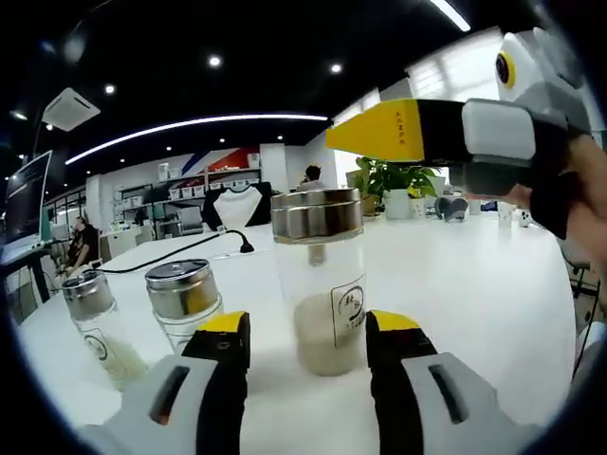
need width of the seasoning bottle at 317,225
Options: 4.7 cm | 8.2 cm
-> 4.7 cm
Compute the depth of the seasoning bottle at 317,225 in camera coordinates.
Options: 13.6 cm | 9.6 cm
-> 9.6 cm
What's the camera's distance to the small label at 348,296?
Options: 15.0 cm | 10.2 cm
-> 10.2 cm
